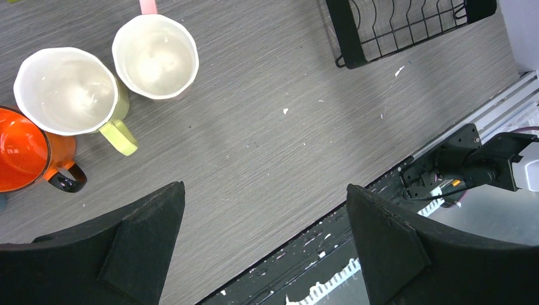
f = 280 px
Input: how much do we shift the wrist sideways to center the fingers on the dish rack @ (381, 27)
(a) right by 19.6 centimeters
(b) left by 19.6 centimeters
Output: a
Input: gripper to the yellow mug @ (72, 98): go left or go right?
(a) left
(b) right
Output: a
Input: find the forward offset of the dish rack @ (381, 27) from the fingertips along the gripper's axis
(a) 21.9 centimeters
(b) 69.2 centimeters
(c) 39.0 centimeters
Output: c
